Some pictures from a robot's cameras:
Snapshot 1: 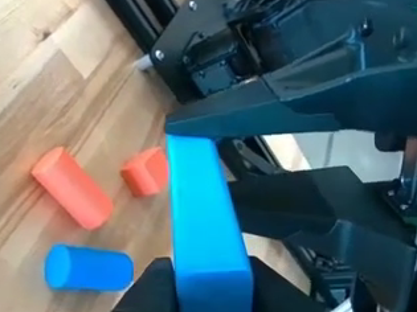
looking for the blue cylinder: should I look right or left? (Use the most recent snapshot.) left
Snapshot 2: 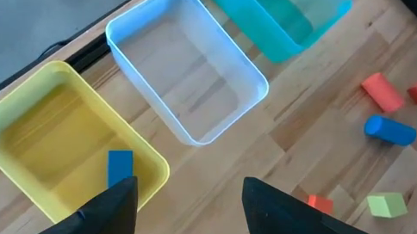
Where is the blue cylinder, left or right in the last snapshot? right
